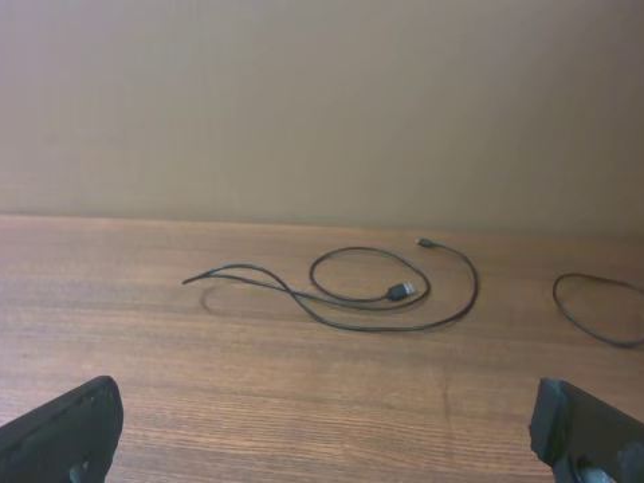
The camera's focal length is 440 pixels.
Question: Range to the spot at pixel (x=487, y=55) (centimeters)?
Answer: 52.4 cm

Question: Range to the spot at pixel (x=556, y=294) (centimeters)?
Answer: 46.7 cm

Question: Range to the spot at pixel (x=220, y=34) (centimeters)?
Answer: 54.7 cm

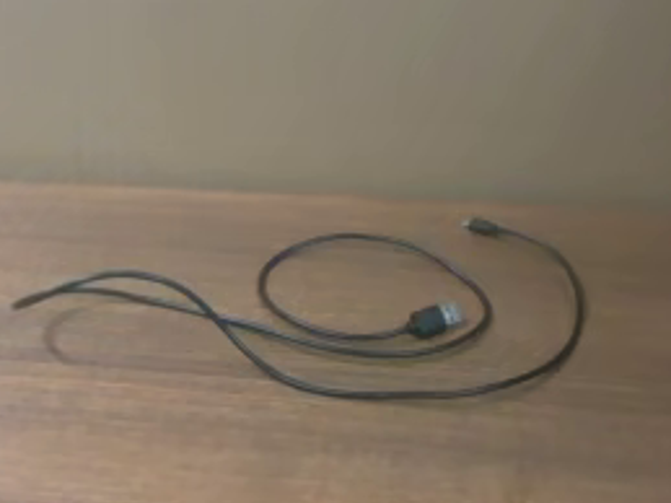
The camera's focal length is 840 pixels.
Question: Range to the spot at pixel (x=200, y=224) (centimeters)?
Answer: 58.4 cm

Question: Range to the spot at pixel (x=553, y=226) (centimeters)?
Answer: 59.5 cm

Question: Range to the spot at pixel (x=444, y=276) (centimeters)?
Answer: 52.9 cm

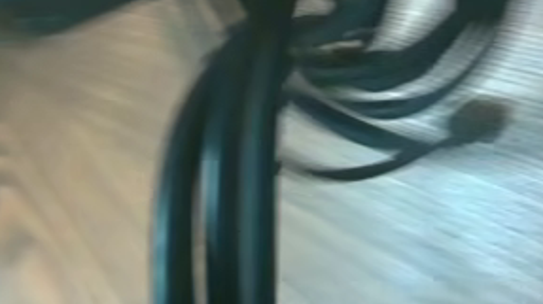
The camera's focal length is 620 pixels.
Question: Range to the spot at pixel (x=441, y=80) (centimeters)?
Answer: 30.1 cm

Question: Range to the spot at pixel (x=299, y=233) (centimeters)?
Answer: 33.0 cm

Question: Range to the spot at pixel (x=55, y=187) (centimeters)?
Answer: 54.9 cm

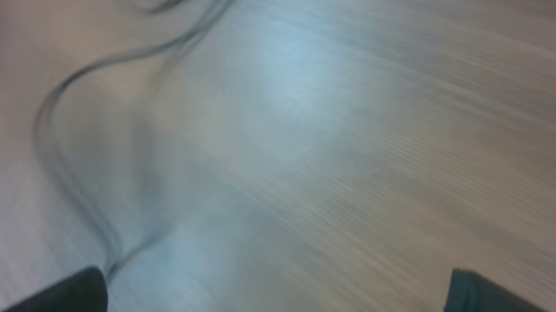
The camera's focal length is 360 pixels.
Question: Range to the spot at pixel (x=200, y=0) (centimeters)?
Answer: 26.6 cm

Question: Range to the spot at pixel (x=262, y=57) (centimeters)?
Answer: 23.6 cm

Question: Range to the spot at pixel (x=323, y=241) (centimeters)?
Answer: 20.6 cm

